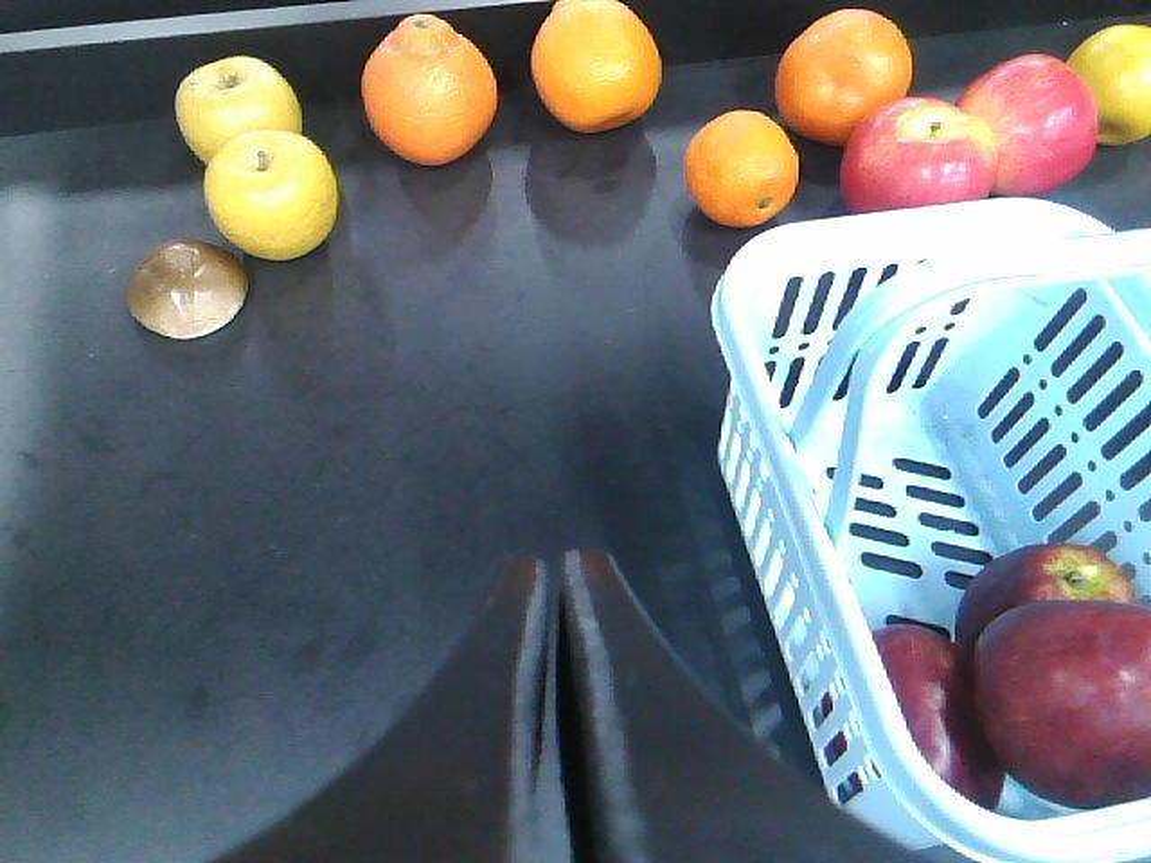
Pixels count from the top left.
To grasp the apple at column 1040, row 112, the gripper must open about 2.6 inches.
